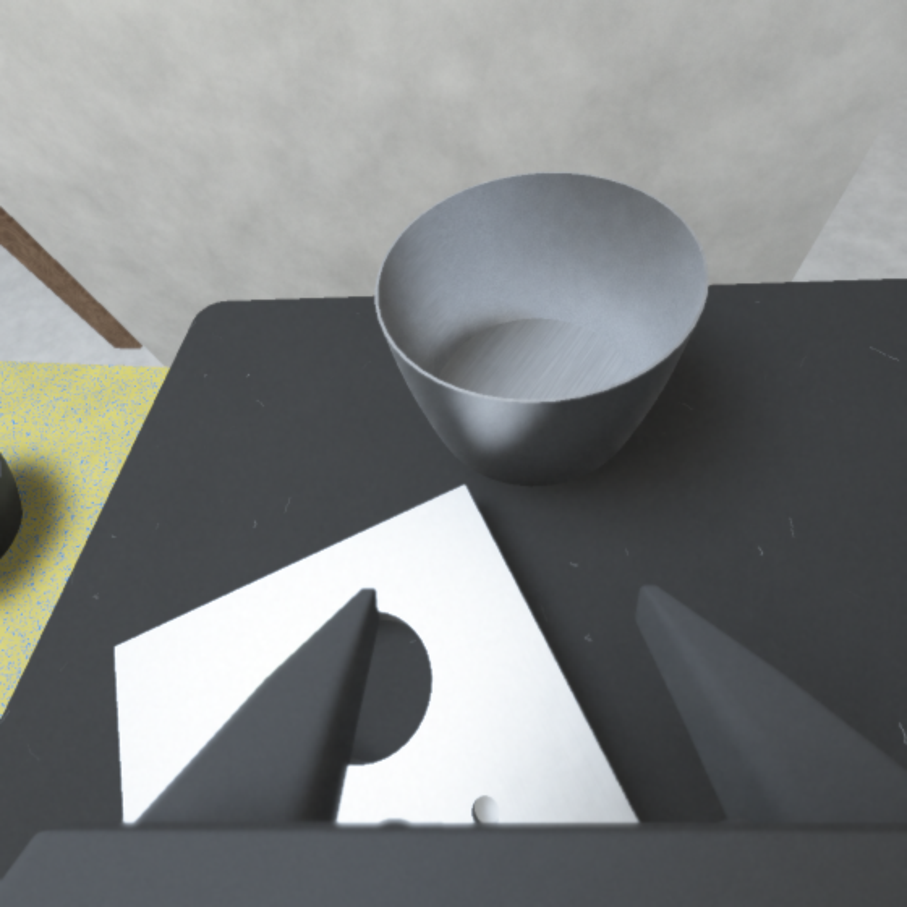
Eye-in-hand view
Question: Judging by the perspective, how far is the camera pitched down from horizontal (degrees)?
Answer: 60

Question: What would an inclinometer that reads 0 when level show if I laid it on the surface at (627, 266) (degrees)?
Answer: 85

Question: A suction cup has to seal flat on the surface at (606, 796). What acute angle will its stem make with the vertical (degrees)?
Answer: 0

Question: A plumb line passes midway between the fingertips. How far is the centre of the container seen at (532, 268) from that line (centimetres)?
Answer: 12.9

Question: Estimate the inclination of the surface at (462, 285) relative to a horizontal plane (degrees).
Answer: 83

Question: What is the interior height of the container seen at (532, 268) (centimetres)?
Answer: 7.9

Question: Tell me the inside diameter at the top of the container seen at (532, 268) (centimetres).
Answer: 12.2

